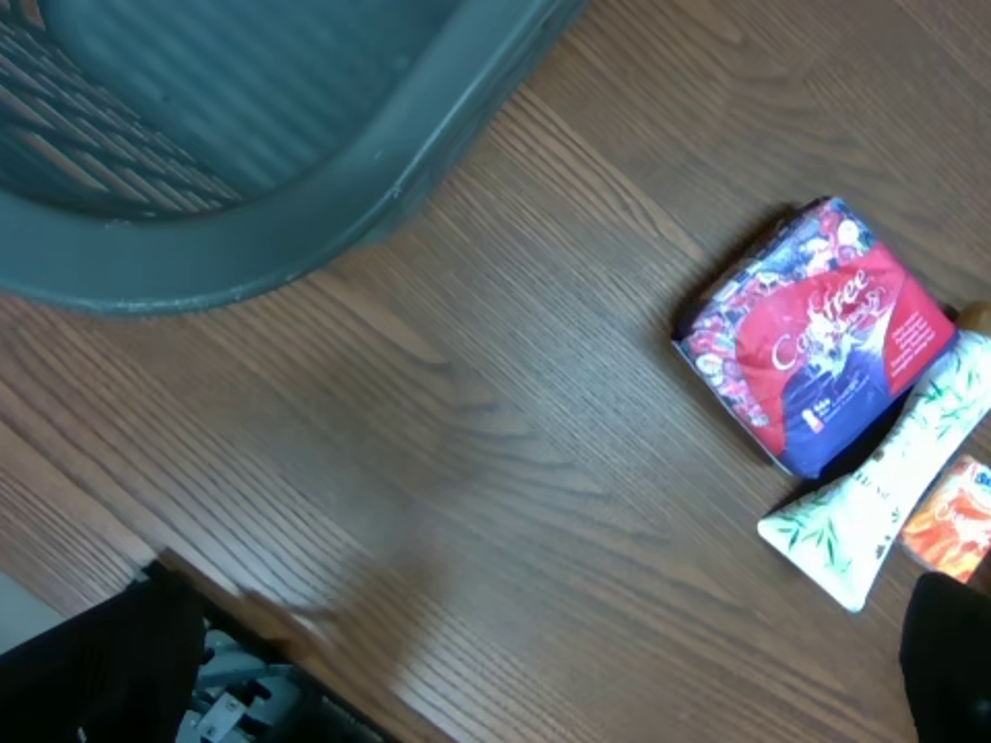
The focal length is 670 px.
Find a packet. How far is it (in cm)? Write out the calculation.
Location: (816, 331)
Endpoints: (730, 413), (893, 257)
Size in the image = sqrt((893 - 730)^2 + (413 - 257)^2) = 226 px
True size ≈ 13.3 cm
Distance from the camera = focal length * true size / size in the image = 670 * 13.3 / 226 = 39.4 cm
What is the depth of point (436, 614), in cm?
42.0
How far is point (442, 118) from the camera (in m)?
0.188
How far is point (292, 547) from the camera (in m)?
0.407
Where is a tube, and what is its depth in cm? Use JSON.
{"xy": [835, 529], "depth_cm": 40.4}
